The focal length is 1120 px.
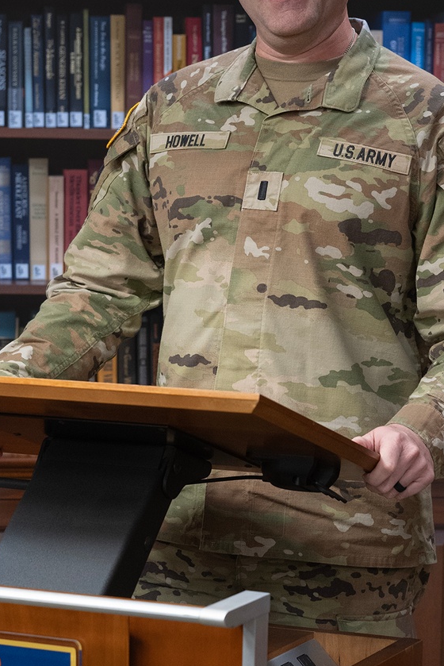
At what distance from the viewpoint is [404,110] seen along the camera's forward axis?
142cm

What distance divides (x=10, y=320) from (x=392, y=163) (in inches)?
55.1

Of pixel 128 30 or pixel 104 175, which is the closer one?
pixel 104 175

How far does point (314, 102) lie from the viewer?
4.72 ft

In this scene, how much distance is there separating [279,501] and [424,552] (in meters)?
0.21

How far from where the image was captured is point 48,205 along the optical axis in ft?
8.33

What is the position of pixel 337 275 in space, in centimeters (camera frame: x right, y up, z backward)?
(14, 7, -138)

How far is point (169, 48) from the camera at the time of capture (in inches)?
99.7

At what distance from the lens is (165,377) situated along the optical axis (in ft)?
4.80

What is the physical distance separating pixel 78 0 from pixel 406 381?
64.2 inches

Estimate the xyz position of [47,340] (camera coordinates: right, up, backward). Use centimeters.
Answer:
(-21, -1, -135)

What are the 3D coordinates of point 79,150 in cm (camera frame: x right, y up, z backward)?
(-35, 44, -273)

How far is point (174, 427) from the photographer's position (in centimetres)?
93

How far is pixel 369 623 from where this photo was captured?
1.38 m

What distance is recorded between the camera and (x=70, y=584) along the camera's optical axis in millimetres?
940

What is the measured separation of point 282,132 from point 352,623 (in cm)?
62

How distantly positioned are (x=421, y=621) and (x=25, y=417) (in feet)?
5.22

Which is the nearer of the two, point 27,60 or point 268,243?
point 268,243

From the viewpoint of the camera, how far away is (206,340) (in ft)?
4.66

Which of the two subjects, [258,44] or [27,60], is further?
[27,60]

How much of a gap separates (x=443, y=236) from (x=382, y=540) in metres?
0.38
